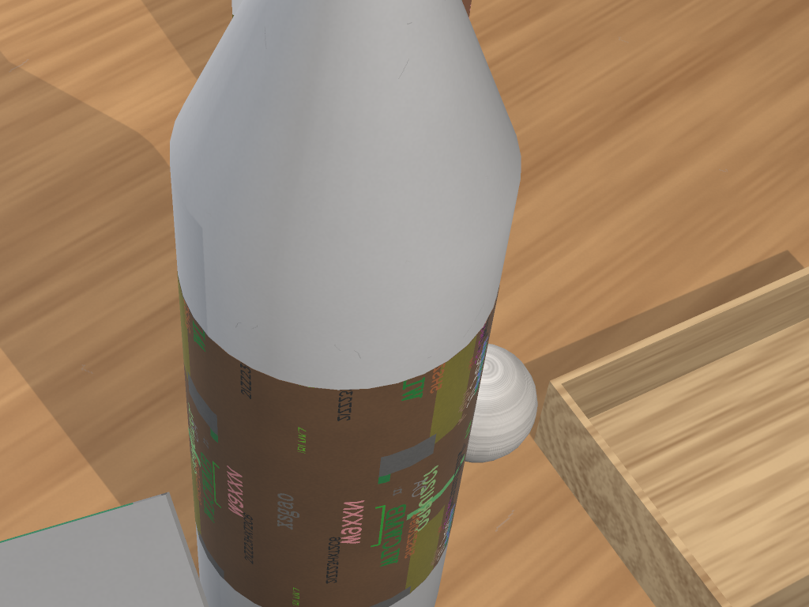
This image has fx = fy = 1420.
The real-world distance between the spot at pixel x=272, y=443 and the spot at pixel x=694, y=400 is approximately twenty-one centimetres.
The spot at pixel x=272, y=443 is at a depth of thirty-three centimetres.
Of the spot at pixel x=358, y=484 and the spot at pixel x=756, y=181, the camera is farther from the spot at pixel x=756, y=181.
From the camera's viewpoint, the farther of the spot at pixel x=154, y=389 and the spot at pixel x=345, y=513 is the spot at pixel x=154, y=389.
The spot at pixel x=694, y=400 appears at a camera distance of fifty centimetres.
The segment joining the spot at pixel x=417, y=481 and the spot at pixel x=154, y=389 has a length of sixteen centimetres.
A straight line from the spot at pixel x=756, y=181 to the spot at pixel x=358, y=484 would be thirty centimetres long.
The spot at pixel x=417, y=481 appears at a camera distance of thirty-five centimetres.
